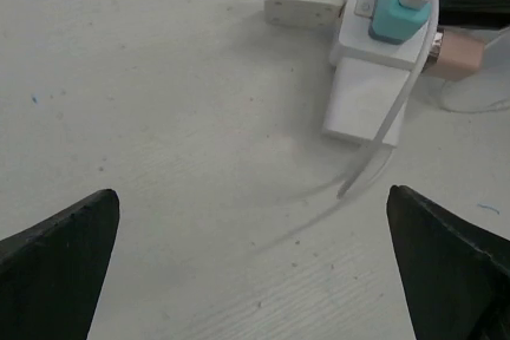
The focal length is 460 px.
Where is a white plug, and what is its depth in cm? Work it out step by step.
Pixel: (301, 2)
Edge pixels: (264, 1), (343, 4)
Span in the image = sqrt((343 - 264)**2 + (4 - 1)**2) = 79 px
Actual span ~ 5.7 cm
Depth = focal length * actual span / span in the image = 460 * 5.7 / 79 = 33.2 cm
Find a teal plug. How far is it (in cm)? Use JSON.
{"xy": [396, 23], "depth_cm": 28.4}
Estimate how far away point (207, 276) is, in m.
0.304
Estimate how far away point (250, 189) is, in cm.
33.1
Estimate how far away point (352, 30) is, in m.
0.312
